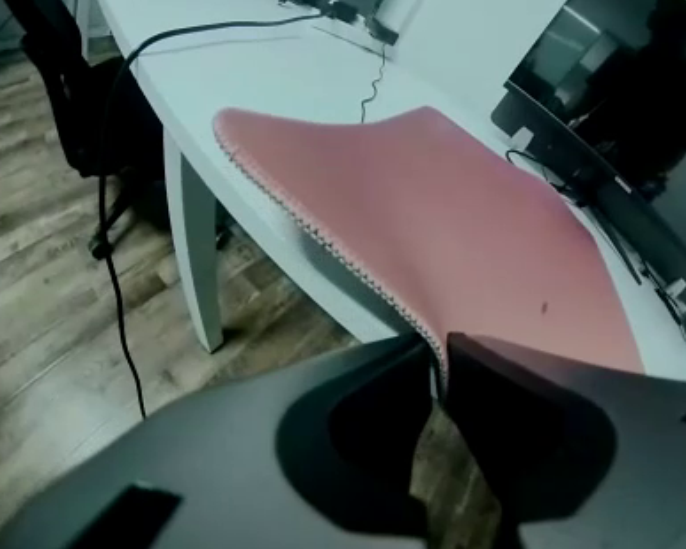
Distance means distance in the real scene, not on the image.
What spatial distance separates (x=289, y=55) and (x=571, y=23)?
0.48m

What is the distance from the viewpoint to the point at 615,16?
14.8 cm

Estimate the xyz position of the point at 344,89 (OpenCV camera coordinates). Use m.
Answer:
(-0.011, -0.228, 0.290)

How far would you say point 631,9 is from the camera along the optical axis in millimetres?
120

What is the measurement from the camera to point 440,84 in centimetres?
56.2

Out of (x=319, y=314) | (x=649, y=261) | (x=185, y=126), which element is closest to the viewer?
(x=185, y=126)

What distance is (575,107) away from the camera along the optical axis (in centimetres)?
28.6

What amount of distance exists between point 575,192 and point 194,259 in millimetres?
758

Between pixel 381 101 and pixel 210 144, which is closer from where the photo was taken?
pixel 210 144

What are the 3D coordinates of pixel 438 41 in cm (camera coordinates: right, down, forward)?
(21.5, -60.9, 50.1)

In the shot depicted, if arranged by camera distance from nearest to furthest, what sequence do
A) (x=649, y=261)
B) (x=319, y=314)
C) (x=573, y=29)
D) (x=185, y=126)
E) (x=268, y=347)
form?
(x=185, y=126) < (x=573, y=29) < (x=649, y=261) < (x=268, y=347) < (x=319, y=314)

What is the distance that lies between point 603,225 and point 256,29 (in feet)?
2.44

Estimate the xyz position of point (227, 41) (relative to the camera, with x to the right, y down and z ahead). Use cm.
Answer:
(-16.1, -25.9, 25.1)

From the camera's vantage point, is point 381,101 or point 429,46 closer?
point 381,101

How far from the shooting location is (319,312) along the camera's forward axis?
0.96 m

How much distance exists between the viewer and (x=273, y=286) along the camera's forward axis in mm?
958

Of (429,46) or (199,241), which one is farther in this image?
(429,46)

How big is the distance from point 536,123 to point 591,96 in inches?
6.02

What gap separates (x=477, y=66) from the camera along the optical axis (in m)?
0.48

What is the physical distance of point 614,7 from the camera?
0.460 feet

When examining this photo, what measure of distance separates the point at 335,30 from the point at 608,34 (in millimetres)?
555

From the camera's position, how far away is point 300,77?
0.27 metres

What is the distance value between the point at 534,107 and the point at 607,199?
0.29 metres
